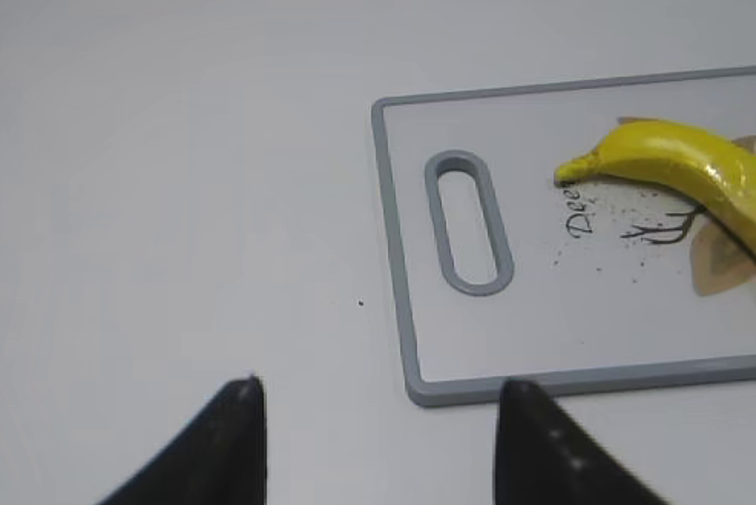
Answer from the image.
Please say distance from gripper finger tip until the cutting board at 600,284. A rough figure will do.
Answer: roughly 12in
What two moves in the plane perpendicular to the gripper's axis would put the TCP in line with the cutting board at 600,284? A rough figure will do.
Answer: 5in to the right / 4in down
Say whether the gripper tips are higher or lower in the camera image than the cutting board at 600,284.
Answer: lower
